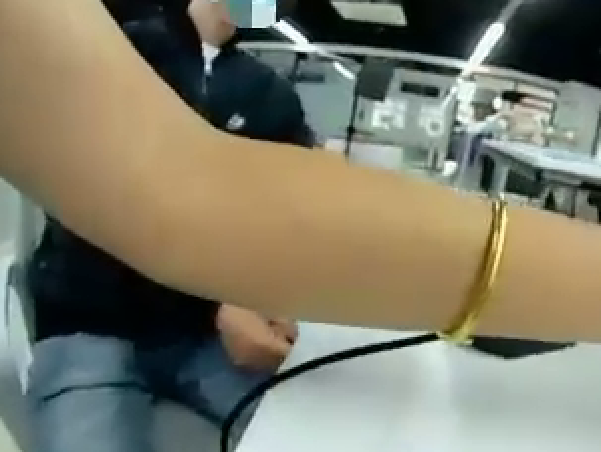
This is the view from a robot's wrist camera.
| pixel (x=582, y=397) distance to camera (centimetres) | 31.6 |
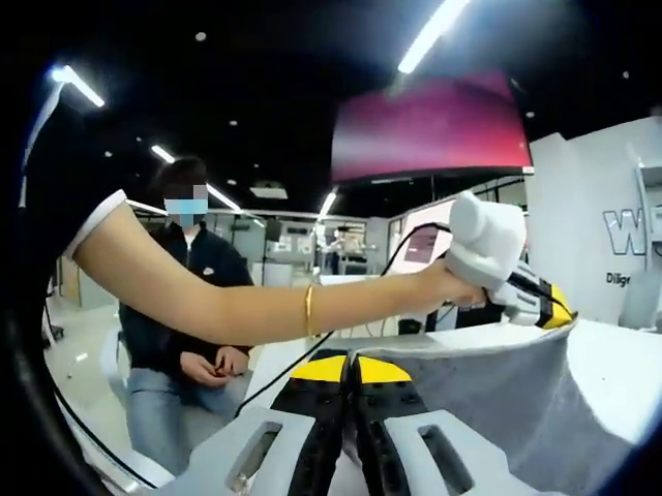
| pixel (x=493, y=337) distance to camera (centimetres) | 48.7 |
